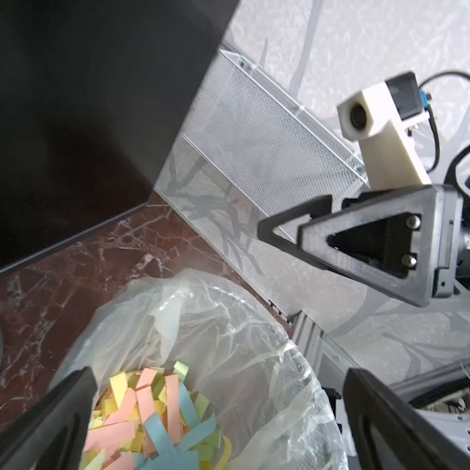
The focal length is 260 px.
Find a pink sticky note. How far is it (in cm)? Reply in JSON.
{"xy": [119, 416], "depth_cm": 33.9}
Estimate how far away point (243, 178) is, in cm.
68.0
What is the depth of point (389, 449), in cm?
7.4
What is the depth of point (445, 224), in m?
0.16
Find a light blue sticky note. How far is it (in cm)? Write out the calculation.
Position in the image: (187, 405)
Opposite edges: (179, 388), (195, 426)
Size in the image = √((195 − 179)² + (426 − 388)²) = 41 px
Physical size ≈ 5.7 cm
Distance from the camera = focal length × physical size ÷ size in the image = 260 × 5.7 ÷ 41 = 36.1 cm
